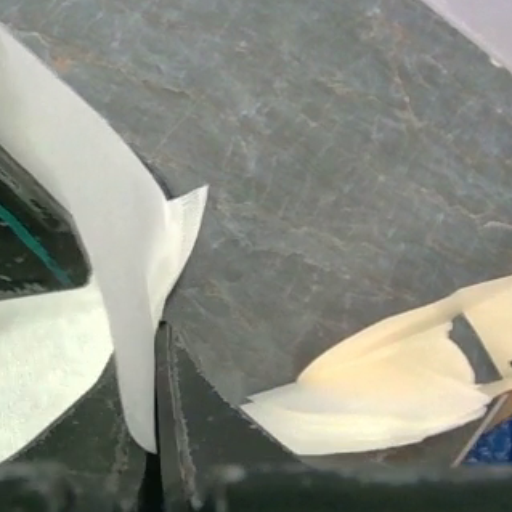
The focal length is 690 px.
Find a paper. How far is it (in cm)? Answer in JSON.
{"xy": [386, 392], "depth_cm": 41.9}
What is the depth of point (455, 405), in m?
0.397
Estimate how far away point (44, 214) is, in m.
0.143
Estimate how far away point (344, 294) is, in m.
0.518
